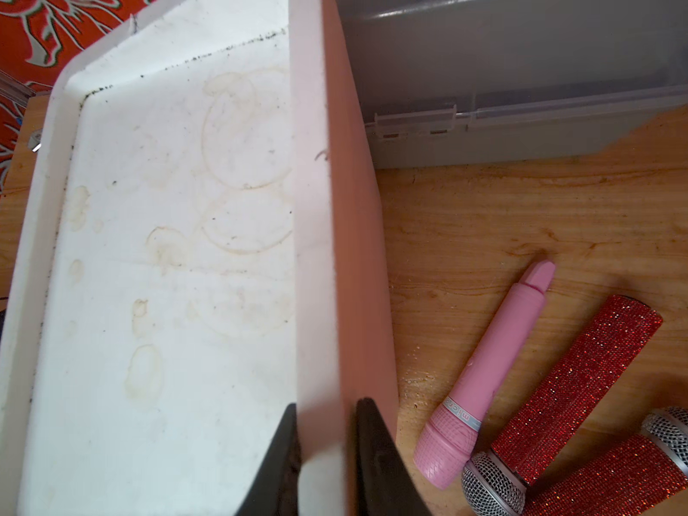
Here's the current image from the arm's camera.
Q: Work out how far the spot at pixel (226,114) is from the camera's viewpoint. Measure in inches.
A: About 5.7 inches.
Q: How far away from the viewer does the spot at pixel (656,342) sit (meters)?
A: About 0.295 meters.
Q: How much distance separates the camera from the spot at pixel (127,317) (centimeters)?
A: About 13.7 centimeters.
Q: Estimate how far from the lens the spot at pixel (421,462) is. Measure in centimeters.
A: About 29.1 centimeters.
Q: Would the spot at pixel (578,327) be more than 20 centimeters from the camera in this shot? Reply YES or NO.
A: YES.
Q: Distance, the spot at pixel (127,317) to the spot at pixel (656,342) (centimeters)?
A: About 44.0 centimeters.
